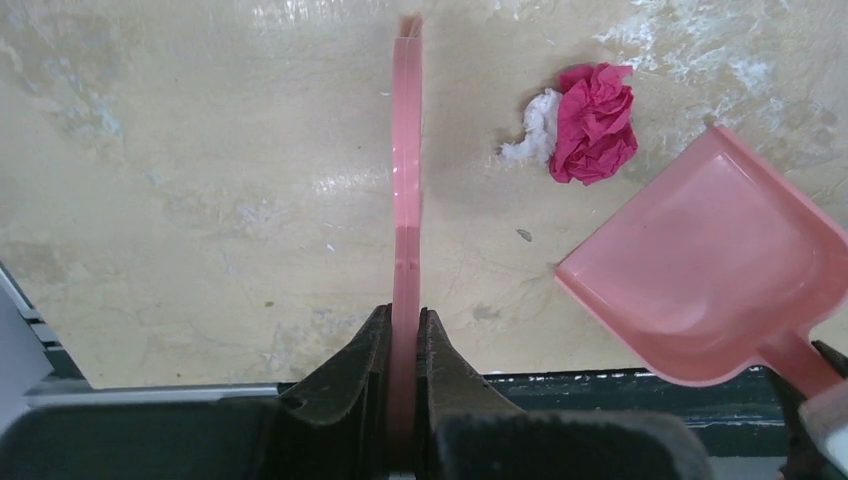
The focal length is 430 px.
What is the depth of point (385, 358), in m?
0.099
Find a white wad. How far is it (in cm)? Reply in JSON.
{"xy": [538, 128], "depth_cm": 27.7}
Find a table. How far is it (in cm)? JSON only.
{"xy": [200, 200], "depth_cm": 31.9}
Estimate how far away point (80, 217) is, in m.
0.334
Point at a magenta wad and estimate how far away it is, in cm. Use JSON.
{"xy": [595, 122], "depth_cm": 23.9}
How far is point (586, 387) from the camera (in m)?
0.383
